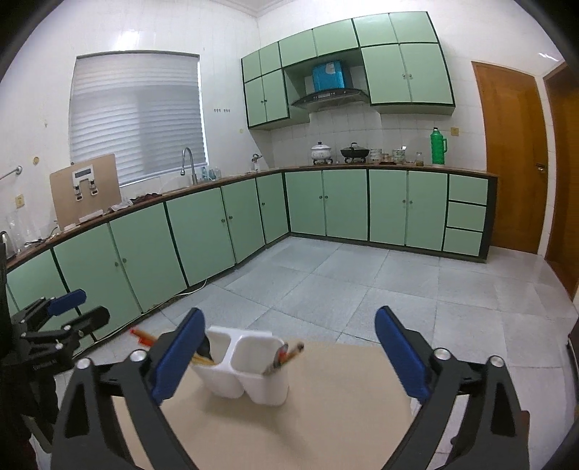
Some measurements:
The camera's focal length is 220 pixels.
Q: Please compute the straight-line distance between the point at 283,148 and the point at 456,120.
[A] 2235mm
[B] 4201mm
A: A
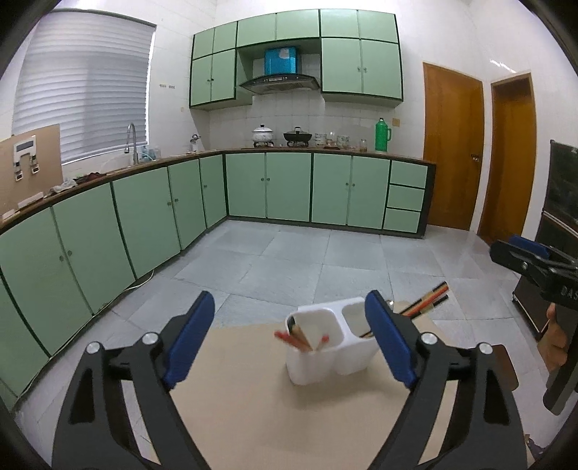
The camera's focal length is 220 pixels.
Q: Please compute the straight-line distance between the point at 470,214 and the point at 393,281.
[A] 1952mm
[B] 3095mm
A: A
